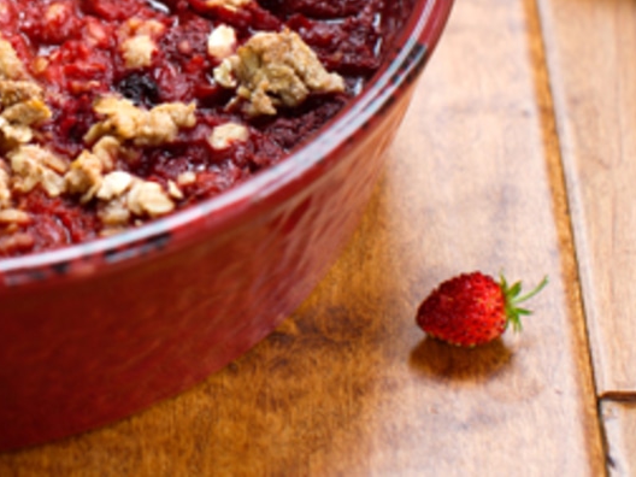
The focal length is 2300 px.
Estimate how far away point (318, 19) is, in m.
0.467
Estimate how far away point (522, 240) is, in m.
0.459
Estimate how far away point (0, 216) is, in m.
0.424
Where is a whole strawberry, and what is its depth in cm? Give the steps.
Pixel: (473, 308)
Opposite edges: (417, 321), (545, 286)
Span in pixels = √((545 − 417)² + (321 − 286)²) = 133 px
Actual span ≈ 2.5 cm
Distance from the camera = focal length × actual span / span in pixels = 2300 × 2.5 / 133 = 43.2 cm
